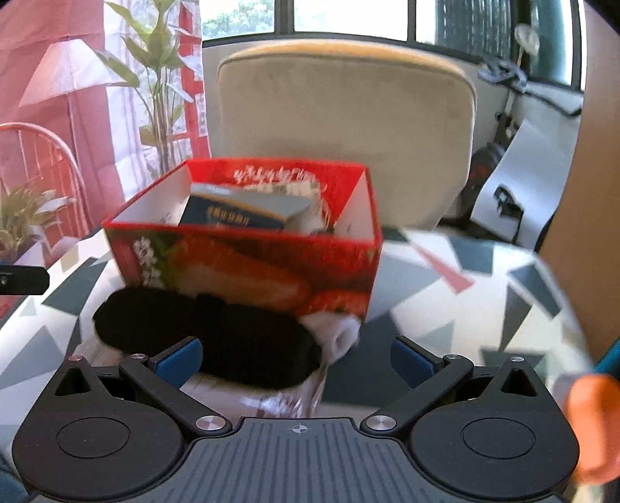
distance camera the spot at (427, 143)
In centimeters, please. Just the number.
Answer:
39.0
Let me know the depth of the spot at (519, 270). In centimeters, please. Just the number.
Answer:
42.1
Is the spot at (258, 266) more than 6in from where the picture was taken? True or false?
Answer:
True
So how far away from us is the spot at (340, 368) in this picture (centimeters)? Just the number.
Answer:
29.2
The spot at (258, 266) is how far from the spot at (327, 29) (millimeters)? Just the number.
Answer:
1716
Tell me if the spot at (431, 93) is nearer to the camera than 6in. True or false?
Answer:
False
